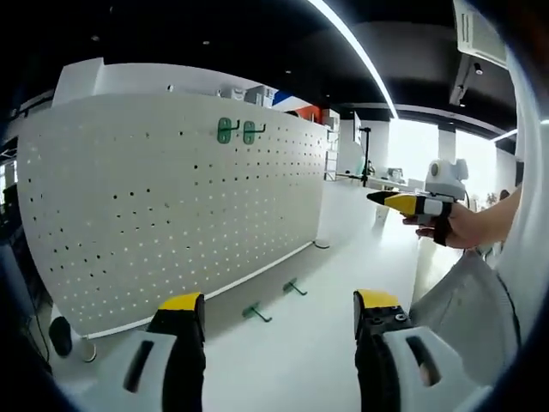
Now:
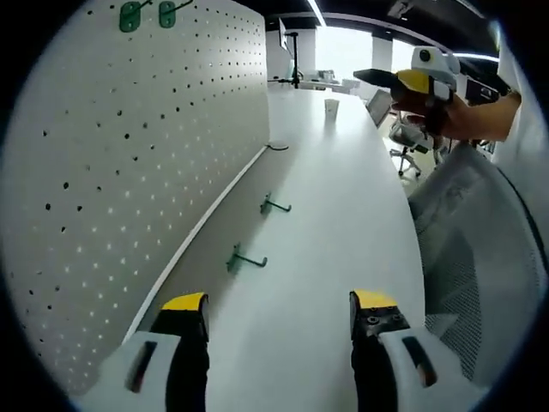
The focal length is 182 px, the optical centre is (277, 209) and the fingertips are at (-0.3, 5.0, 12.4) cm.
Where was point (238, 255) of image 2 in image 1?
[254, 309]
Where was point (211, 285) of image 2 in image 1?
[222, 321]
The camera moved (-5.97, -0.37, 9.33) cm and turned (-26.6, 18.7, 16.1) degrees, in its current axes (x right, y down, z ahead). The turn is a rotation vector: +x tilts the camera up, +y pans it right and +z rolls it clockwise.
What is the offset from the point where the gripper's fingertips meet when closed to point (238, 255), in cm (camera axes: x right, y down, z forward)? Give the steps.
Match in image 1: (254, 309)
Lens distortion: too large to triangulate
Depth by eye ≈ 22.5 cm
Right of the camera ≈ -5.0 cm
Down from the camera ≈ 5.9 cm
From the fingertips = (right, down, depth) − fingertips = (-5.0, 5.9, 22.5) − (-0.3, 5.0, 12.4) = (-4.7, 0.9, 10.1) cm
Is that point where the fingertips would close? no
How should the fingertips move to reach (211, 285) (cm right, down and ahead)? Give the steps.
Match in image 1: (222, 321)
Lens distortion: too large to triangulate
Depth by eye ≈ 20.2 cm
Right of the camera ≈ -8.2 cm
Down from the camera ≈ 9.4 cm
From the fingertips = (right, down, depth) − fingertips = (-8.2, 9.4, 20.2) − (-0.3, 5.0, 12.4) = (-7.9, 4.4, 7.8) cm
Is that point where the fingertips would close? no
